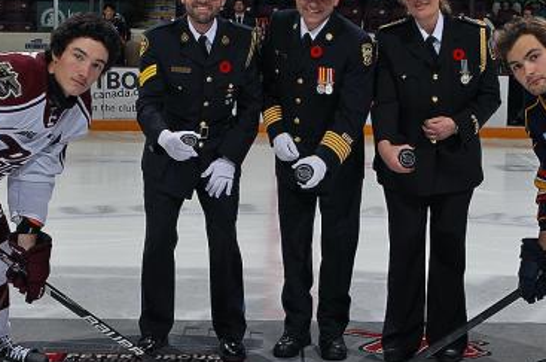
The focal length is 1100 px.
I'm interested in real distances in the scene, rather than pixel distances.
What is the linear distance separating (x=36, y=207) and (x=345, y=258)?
1.16m

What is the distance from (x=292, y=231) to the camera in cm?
398

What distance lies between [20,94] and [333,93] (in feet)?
3.99

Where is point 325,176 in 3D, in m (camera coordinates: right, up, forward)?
(0.18, 0.02, 3.80)

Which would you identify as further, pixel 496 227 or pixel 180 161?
pixel 496 227

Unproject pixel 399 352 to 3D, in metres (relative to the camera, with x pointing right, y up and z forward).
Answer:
(0.45, -0.61, 3.90)

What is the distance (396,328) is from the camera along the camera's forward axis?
12.9 feet

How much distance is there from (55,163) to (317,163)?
2.85ft

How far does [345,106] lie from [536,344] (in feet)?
3.83

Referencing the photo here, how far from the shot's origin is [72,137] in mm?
3429

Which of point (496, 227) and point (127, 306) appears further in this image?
point (496, 227)

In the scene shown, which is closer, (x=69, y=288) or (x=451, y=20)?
(x=451, y=20)

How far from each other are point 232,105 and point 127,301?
4.05 feet

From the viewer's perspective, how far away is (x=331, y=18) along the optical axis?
391 cm

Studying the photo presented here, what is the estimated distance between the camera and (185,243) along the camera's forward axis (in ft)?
19.5

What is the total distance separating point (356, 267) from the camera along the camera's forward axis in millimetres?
5435

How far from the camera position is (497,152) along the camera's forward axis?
1033cm

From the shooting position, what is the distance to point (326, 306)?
3.97m

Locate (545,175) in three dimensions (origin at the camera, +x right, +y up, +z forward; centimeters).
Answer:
(89, 2, 356)

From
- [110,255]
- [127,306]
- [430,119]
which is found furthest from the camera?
[110,255]

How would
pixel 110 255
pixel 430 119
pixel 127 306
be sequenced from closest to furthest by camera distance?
pixel 430 119 < pixel 127 306 < pixel 110 255

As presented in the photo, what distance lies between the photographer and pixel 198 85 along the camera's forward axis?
386 cm

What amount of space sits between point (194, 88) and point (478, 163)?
105 centimetres
